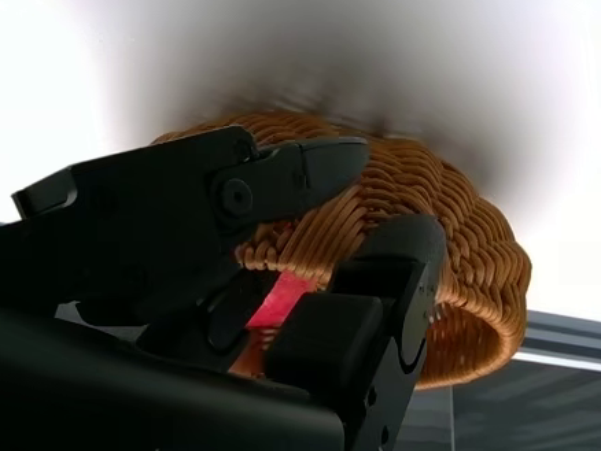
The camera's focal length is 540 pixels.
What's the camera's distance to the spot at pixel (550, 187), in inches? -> 10.6 inches
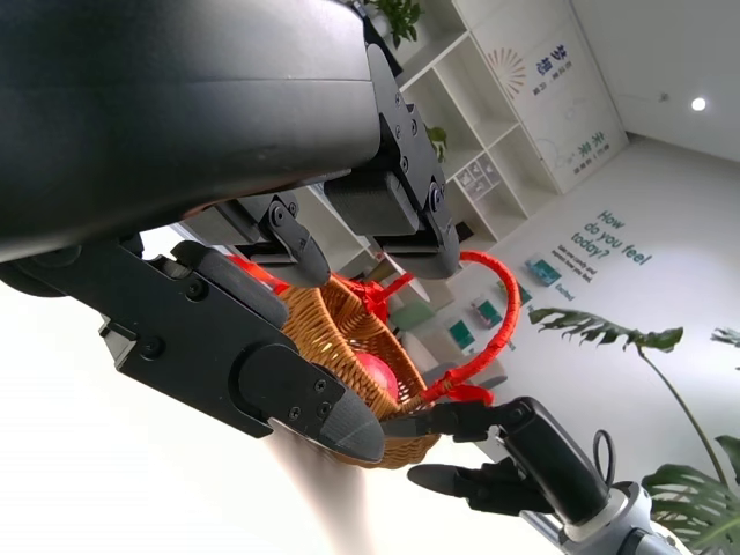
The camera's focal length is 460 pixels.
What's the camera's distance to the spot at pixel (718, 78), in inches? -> 107.5 inches
